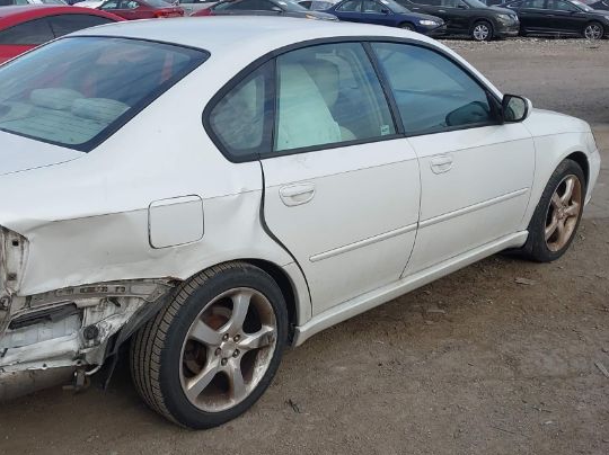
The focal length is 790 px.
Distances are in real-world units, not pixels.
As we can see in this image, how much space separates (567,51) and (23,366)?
66.0 ft

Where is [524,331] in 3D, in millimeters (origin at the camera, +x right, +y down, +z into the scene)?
(1202, 574, 4410)

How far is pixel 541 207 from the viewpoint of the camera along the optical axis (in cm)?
506

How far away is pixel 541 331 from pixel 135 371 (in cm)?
237

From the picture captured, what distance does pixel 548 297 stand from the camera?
488cm

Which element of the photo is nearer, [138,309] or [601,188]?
[138,309]

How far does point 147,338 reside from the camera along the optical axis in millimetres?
3001

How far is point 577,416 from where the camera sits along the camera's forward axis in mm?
3550

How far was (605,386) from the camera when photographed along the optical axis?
382cm

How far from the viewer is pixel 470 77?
4534 mm

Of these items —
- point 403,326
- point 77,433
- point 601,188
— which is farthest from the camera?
point 601,188

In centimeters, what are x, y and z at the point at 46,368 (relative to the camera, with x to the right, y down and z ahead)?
(-92, 51, 275)

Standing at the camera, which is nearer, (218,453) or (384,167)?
(218,453)

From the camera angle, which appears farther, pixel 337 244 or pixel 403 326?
pixel 403 326

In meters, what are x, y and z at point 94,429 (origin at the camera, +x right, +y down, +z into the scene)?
(-0.89, 0.86, 3.26)

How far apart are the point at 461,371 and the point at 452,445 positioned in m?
0.68

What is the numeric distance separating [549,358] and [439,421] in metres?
0.93

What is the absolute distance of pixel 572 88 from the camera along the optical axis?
45.5 ft

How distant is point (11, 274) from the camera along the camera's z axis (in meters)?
2.52

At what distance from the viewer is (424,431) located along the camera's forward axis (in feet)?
11.1

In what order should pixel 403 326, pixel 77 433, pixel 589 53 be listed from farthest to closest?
pixel 589 53
pixel 403 326
pixel 77 433

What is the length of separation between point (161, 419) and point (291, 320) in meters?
0.73

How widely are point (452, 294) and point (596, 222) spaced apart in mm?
2166
